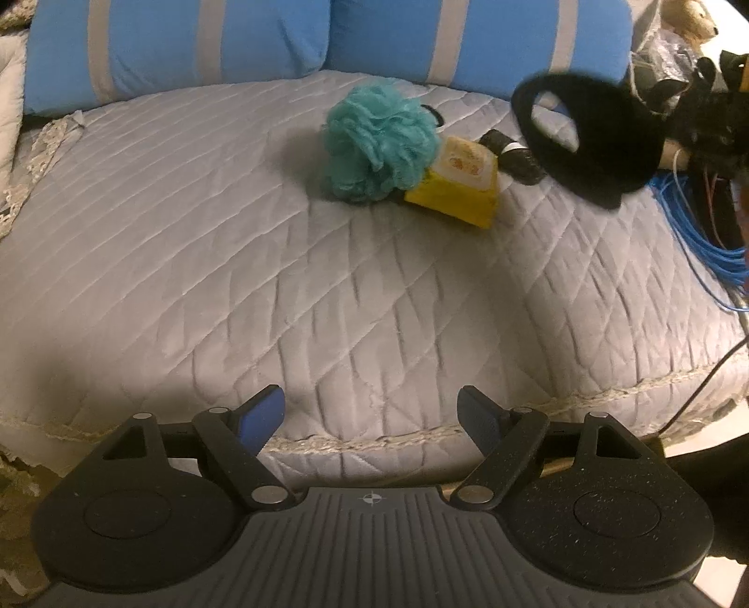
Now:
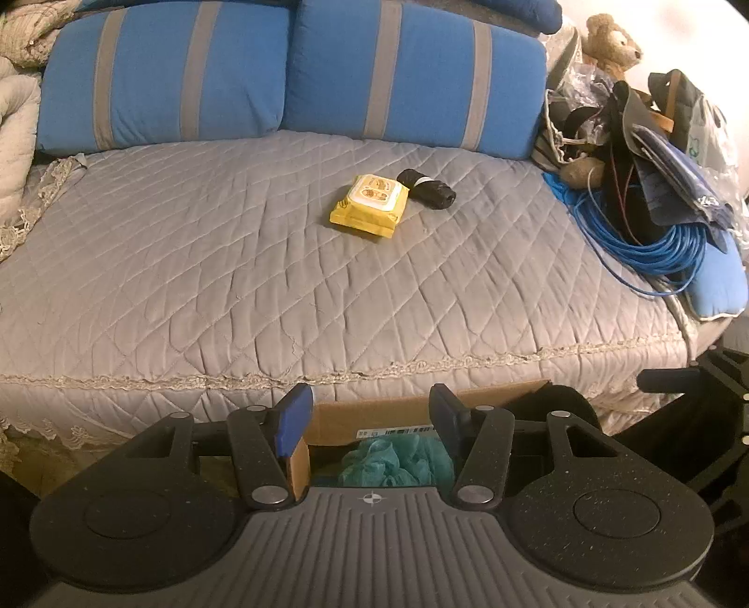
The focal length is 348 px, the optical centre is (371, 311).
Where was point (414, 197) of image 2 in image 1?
[502, 167]
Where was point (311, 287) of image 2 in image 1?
[389, 303]
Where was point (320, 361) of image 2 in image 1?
[407, 416]
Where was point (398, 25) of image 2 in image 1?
out of view
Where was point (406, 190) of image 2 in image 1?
[495, 158]
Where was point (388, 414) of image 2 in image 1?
hidden
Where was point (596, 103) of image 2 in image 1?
[682, 77]
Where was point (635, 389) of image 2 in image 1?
[702, 410]
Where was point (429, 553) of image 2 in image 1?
on the gripper
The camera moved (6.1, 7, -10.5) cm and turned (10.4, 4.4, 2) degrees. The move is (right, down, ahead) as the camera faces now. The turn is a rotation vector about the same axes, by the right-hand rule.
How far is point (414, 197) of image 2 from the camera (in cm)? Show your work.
In image 1: (502, 167)
Lens distortion: too large to triangulate
Depth by eye ≈ 55.5 cm
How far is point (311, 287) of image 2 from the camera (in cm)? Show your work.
In image 1: (389, 303)
Lens distortion: small
Without the rotation = (389, 303) rotated by (-10.4, -4.4, -2) degrees = (363, 366)
Parallax in y = 366 − 287 = 79 px
Pixels from centre = 366 − 311 = 55 px
Depth = (focal length × move down − pixels from centre × move ahead) / parallax = (348 × 7 − 55 × (-10.5)) / 79 = (2436 − (-577.5)) / 79 = 3013.5 / 79 = 38.1 cm
